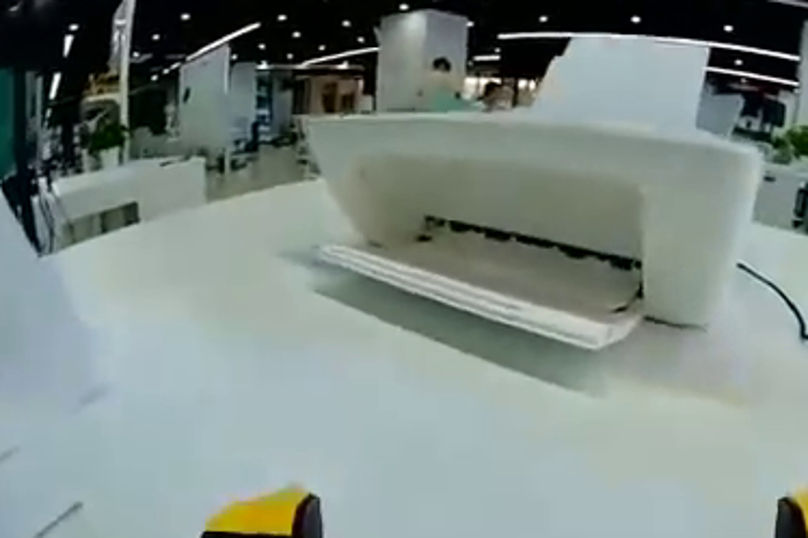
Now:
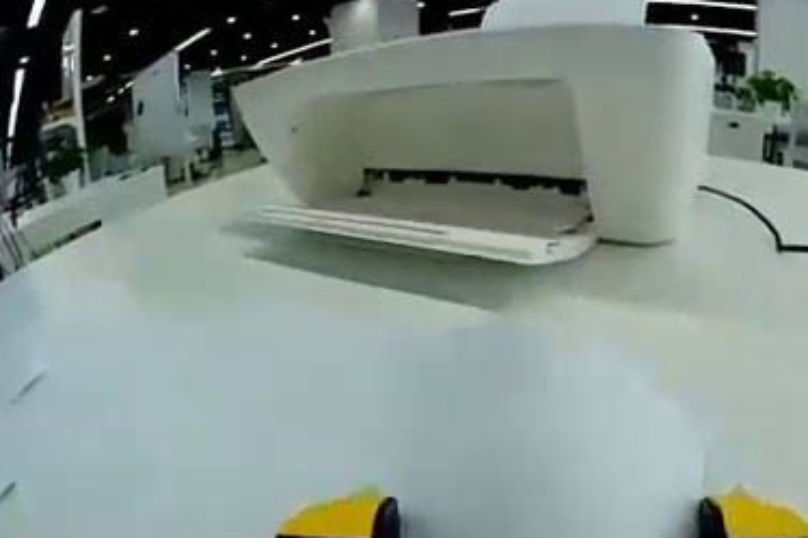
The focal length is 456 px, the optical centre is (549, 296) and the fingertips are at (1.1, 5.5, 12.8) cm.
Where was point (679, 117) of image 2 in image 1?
[731, 227]
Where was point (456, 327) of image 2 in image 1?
[521, 397]
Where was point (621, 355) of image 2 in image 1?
[662, 437]
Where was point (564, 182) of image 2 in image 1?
[617, 258]
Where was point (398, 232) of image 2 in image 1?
[465, 298]
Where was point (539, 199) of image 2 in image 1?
[592, 272]
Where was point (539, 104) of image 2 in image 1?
[604, 192]
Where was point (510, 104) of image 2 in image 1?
[578, 187]
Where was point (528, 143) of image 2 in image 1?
[587, 222]
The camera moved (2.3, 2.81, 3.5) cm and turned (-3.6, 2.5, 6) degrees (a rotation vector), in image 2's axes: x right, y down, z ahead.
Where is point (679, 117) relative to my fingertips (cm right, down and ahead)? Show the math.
Same point in image 1: (731, 227)
Lens distortion: too large to triangulate
Estimated depth ≈ 23.3 cm
Right of the camera ≈ 7.3 cm
Down from the camera ≈ -10.0 cm
Offset = (right, down, depth) - fingertips = (7.3, -10.0, 23.3) - (1.1, 5.5, 12.8) = (6.2, -15.5, 10.5) cm
Would the fingertips close on that exact spot? no
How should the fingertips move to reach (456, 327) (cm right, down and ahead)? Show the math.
Same point in image 1: (521, 397)
Lens distortion: small
With the camera's turn undone = (521, 397) rotated by (3.6, -2.5, -6) degrees = (511, 371)
Disparity in x = 511 - 456 = 55 px
Pixels from centre = 511 - 549 = -38 px
Depth = (focal length * move right - pixels from centre * move ahead) / disparity = (456 * 2.3 - (-38) * 3.5) / 55 = (1048.8 - (-133)) / 55 = 1181.8 / 55 = 21.5 cm
Right of the camera = (x - centre x) * depth / focal length = (456 - 549) * 21.5 / 456 = -4.4 cm
Down from the camera = (y - centre y) * depth / focal length = (327 - 296) * 21.5 / 456 = 1.5 cm
Offset = (right, down, depth) - fingertips = (-4.4, 1.5, 21.5) - (1.1, 5.5, 12.8) = (-5.5, -4.0, 8.7) cm
Would the fingertips close on that exact spot? no
